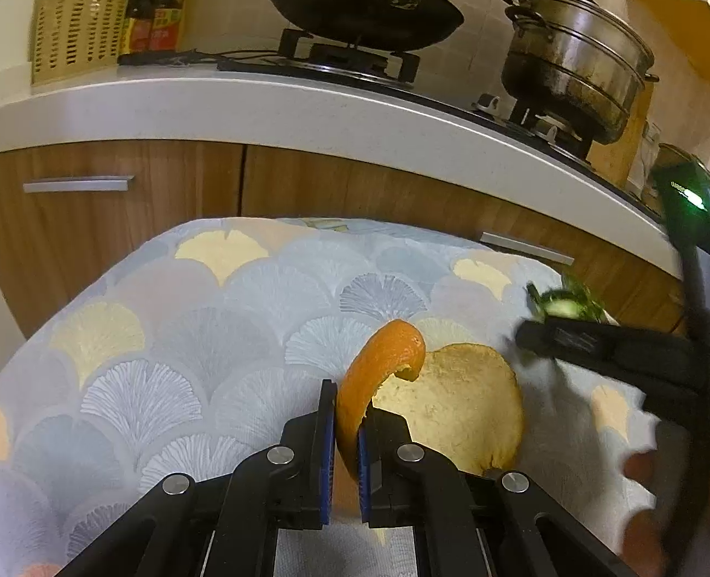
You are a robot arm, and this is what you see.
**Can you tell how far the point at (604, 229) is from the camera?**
Somewhere near 31.2cm.

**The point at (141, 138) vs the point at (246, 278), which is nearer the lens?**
It's the point at (246, 278).

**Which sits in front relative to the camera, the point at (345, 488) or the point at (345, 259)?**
Looks like the point at (345, 488).

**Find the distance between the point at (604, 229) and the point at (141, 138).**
approx 47.8cm

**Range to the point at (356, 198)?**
28.7cm or so.

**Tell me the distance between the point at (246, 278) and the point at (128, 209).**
Straight line: 18.2cm.

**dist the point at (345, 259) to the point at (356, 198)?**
I'd say 8.7cm.

